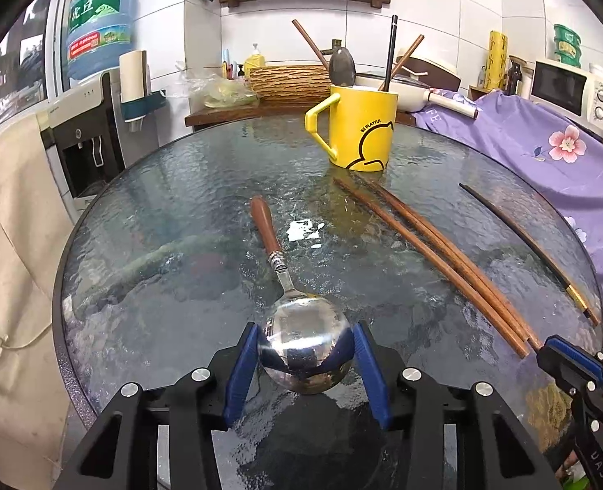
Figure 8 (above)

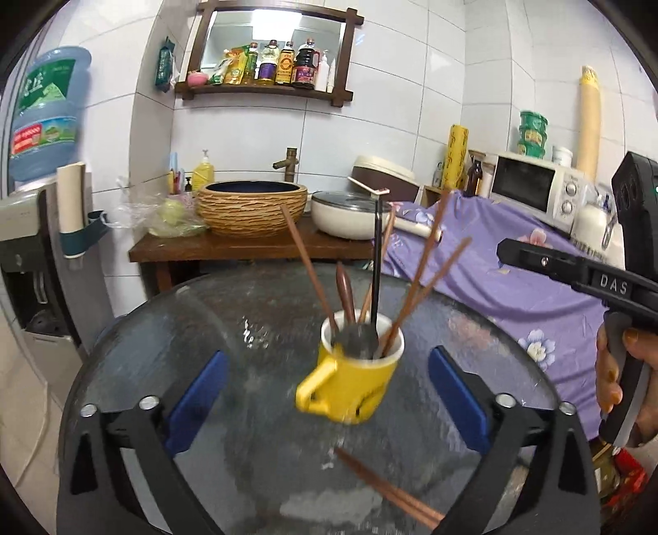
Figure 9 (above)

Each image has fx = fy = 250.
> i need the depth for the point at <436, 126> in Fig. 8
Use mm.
709
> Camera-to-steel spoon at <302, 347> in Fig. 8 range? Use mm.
106
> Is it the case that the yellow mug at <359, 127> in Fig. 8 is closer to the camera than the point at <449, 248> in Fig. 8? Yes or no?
no
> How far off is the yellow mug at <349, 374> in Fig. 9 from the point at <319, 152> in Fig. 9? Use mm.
1066
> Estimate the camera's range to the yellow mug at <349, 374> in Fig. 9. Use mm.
216
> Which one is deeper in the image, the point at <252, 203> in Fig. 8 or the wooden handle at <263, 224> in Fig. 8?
point at <252, 203> in Fig. 8
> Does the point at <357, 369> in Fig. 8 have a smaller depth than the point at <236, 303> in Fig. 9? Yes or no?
yes
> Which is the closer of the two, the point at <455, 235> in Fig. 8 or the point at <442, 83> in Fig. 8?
point at <455, 235> in Fig. 8
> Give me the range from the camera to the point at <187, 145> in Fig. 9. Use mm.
862
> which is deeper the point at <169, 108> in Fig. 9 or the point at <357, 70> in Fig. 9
point at <357, 70> in Fig. 9
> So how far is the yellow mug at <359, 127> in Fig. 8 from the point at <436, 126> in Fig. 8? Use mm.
655
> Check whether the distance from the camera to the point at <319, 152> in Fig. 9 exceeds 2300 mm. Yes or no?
no
